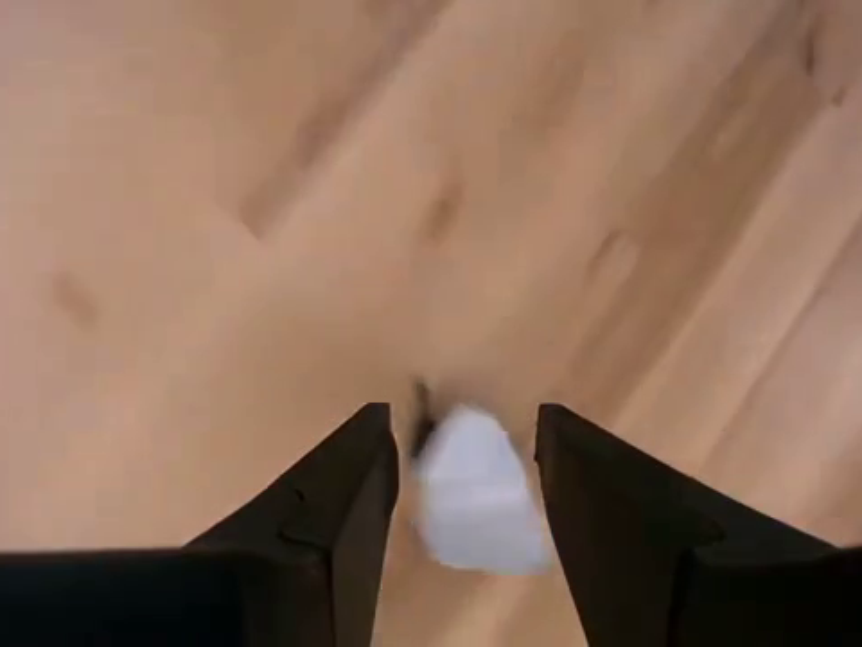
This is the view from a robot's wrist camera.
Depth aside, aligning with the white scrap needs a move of 1.0 cm to the right and 7.4 cm down.
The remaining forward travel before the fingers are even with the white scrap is 8.8 cm.
